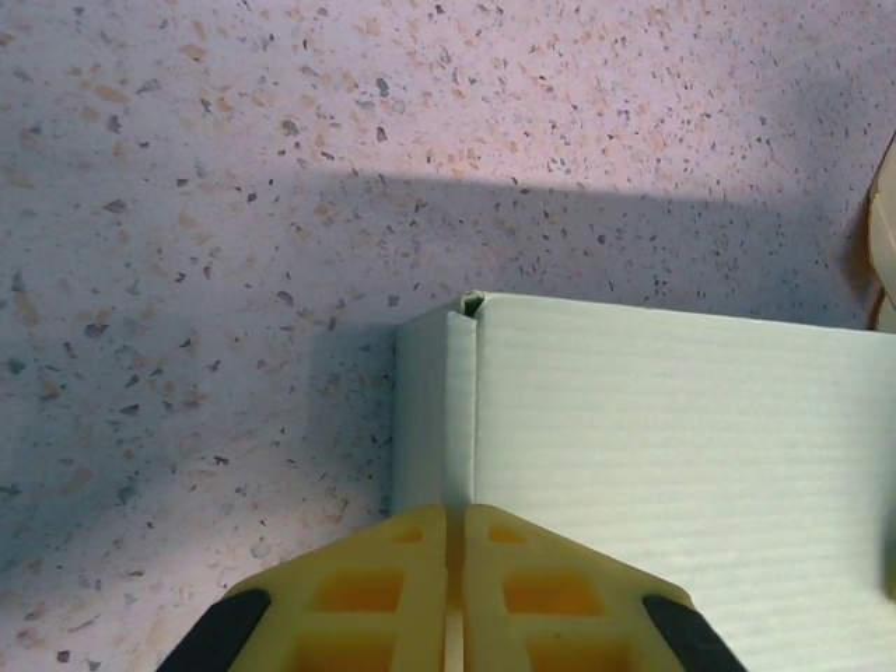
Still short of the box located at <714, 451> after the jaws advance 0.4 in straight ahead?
yes
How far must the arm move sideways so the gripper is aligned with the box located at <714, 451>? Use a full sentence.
To be in line with the box located at <714, 451>, the fingertips should slide 55 mm to the right.
